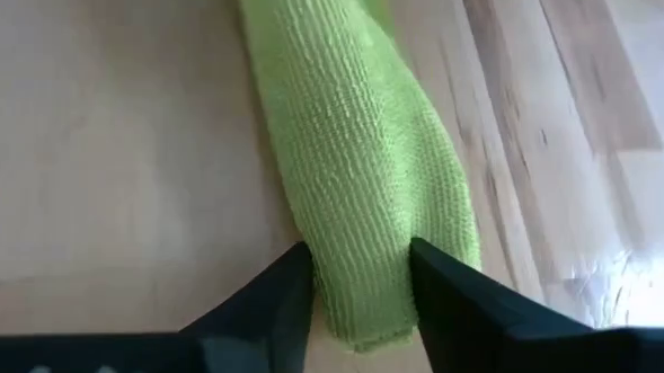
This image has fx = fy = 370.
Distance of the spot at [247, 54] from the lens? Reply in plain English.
It's roughly 12.0 centimeters from the lens.
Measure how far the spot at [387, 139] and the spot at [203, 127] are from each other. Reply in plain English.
Just about 5.5 centimeters.
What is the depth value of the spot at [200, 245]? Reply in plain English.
Somewhere near 10.0 centimeters.
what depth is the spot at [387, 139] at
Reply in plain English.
About 10.3 centimeters.
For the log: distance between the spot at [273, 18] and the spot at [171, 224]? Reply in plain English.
Roughly 6.5 centimeters in a straight line.
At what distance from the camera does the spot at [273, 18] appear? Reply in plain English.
10.5 centimeters or so.
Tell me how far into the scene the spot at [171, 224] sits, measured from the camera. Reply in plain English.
9.9 centimeters or so.
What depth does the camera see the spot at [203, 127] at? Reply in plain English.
Around 10.9 centimeters.
